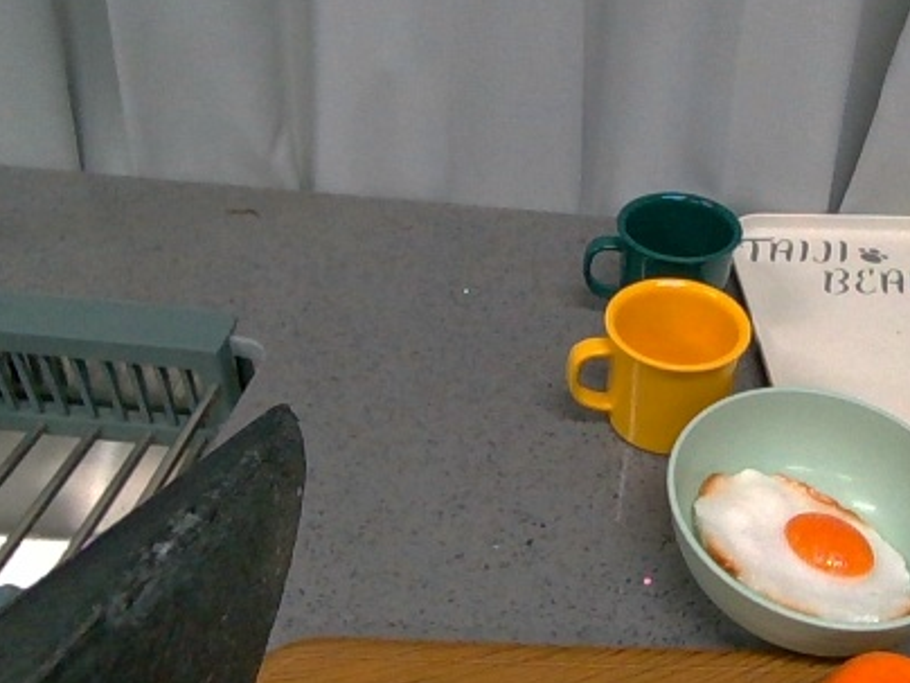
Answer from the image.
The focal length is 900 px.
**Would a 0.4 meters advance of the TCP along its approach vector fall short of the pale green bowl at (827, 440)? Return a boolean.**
False

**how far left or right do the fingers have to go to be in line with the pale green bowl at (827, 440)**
10.8 centimeters to the right

